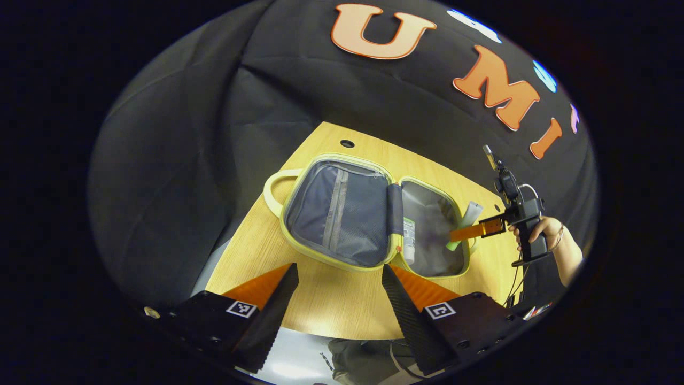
Q1. Is pixel x=271, y=110 in excess of 41 cm from the lens?
A1. yes

Q2. How far away does the small pale-yellow suitcase near x=278, y=184 sit from the point where this was shot?
A2. approx. 41.4 cm

Q3. Let me know the depth of pixel x=479, y=250.
A3. approx. 43.1 cm

Q4. Am I right that pixel x=273, y=278 is closer to the camera than pixel x=218, y=125, or not?
A4. yes

Q5. How far is the small pale-yellow suitcase near x=278, y=184 to pixel x=218, y=125?
A5. approx. 43.8 cm

Q6. distance camera pixel x=217, y=274
A6. approx. 21.5 cm

Q7. i need the depth for pixel x=228, y=209
A7. approx. 83.5 cm

